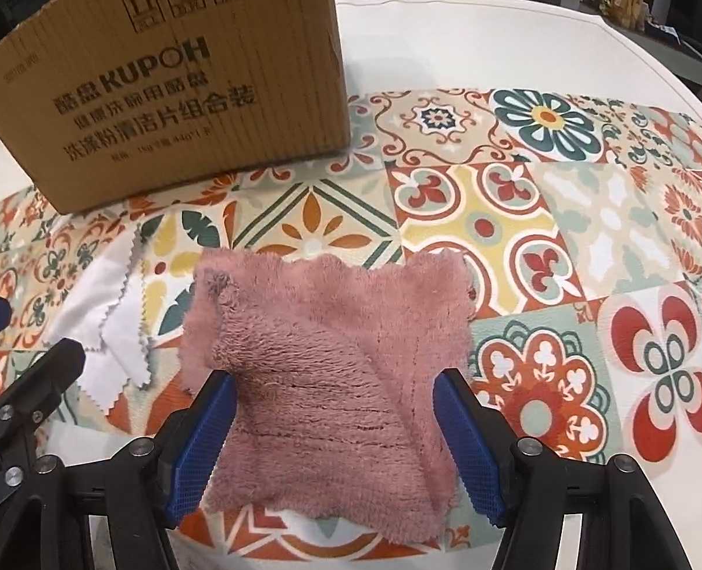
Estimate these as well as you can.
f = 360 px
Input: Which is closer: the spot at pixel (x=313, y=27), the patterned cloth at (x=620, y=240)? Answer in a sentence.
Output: For the spot at pixel (x=313, y=27) versus the patterned cloth at (x=620, y=240), closer to the camera is the spot at pixel (x=313, y=27).
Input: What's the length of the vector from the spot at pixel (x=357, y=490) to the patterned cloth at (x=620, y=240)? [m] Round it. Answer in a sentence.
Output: The vector from the spot at pixel (x=357, y=490) to the patterned cloth at (x=620, y=240) has a length of 0.19 metres.
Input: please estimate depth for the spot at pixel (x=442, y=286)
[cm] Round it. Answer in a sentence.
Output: From the lens, the spot at pixel (x=442, y=286) is about 16 centimetres away.
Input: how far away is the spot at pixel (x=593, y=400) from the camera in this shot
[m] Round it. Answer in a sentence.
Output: The distance between the lens and the spot at pixel (x=593, y=400) is 0.13 metres.
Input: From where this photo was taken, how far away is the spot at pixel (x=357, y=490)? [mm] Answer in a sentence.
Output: Relative to the camera, the spot at pixel (x=357, y=490) sits at a depth of 114 millimetres.
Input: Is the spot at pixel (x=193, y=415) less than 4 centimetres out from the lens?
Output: Nope
